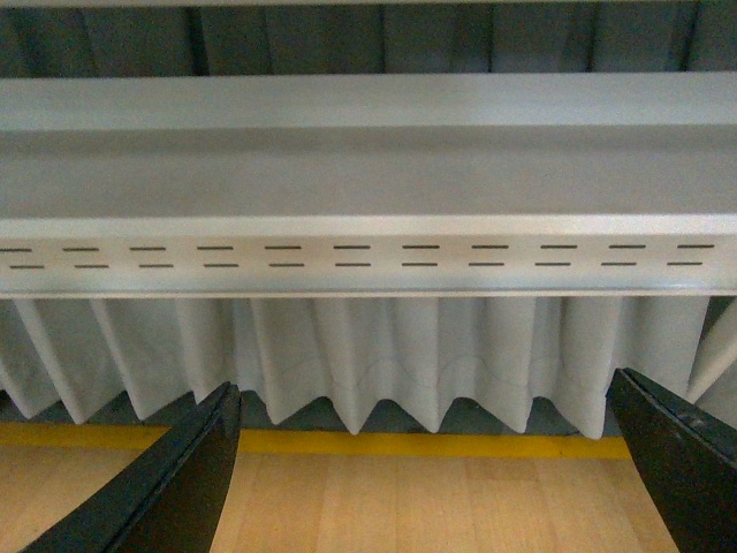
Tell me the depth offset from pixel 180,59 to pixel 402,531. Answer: Around 120mm deeper.
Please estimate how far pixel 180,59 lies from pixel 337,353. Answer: About 490mm, straight-line.
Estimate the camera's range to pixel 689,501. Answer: I'd estimate 78mm.
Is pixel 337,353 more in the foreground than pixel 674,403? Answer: No
